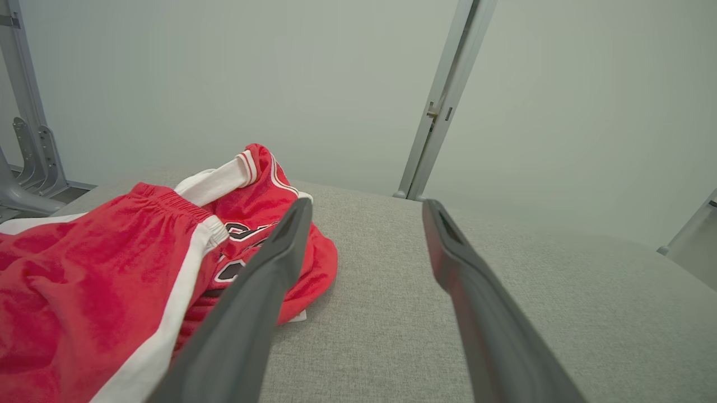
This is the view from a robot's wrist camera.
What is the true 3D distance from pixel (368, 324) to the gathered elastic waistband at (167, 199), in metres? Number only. 0.198
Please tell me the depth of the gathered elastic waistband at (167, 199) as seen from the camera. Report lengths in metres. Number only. 0.213
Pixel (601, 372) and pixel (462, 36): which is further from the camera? pixel (462, 36)
